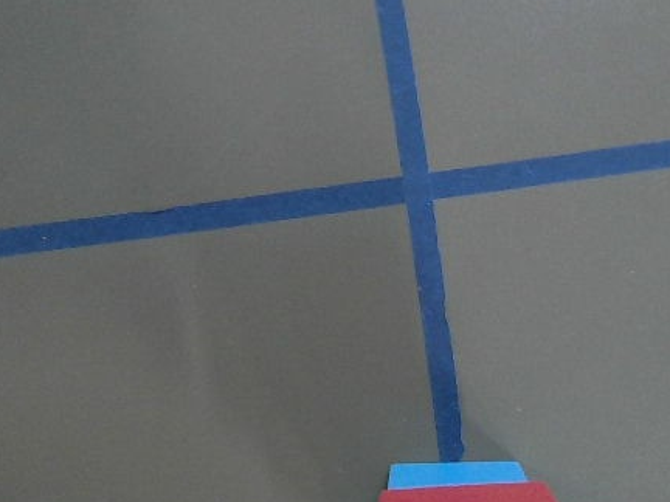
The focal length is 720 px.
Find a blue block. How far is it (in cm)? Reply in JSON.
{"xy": [431, 473], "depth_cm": 25.6}
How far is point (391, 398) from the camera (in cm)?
26.4
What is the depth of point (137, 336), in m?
0.261
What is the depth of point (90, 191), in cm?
25.9
